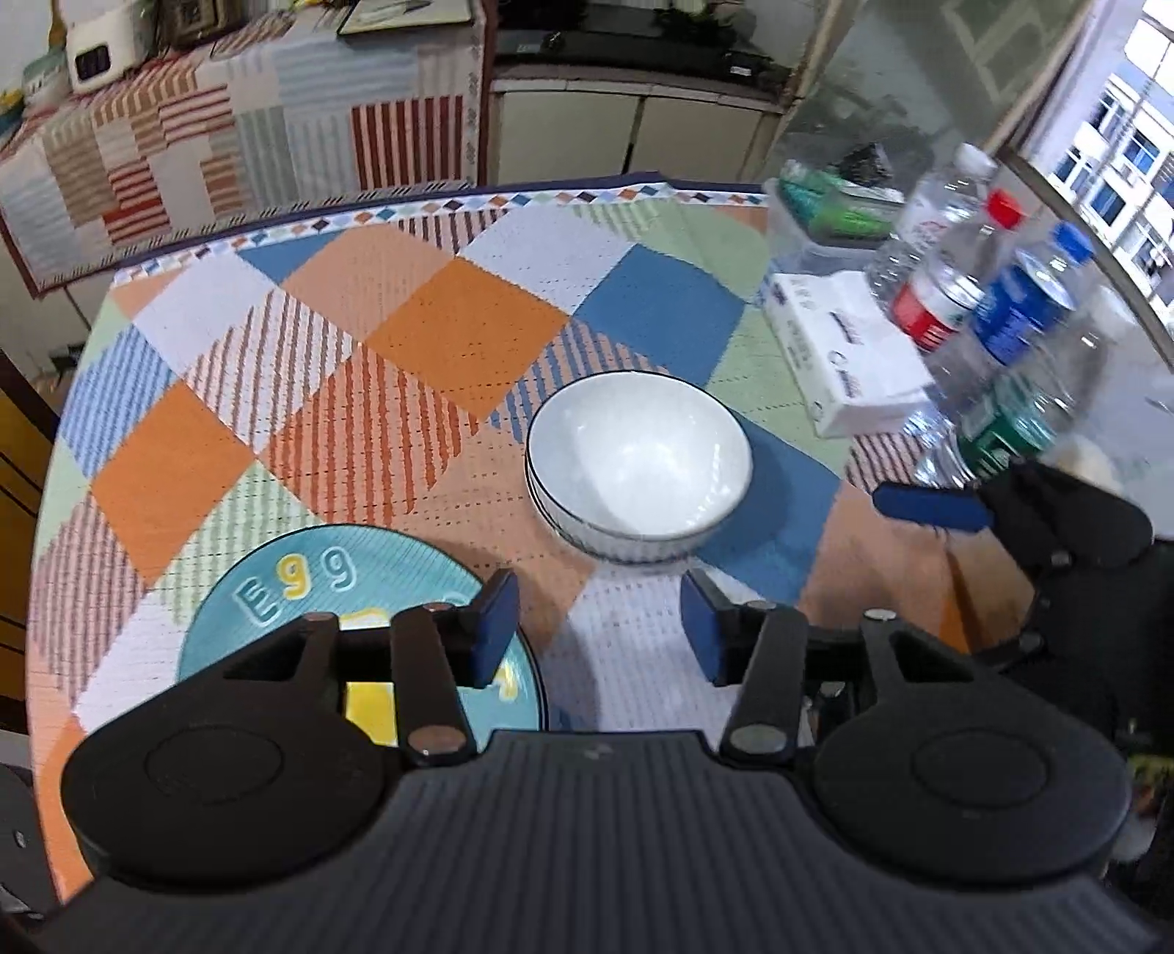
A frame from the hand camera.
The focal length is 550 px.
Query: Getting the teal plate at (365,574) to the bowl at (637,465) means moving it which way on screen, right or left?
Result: right
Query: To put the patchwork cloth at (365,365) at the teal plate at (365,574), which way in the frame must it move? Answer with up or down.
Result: down
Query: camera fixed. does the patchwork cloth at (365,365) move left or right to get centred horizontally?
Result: right
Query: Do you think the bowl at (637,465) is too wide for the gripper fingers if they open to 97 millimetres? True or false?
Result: true
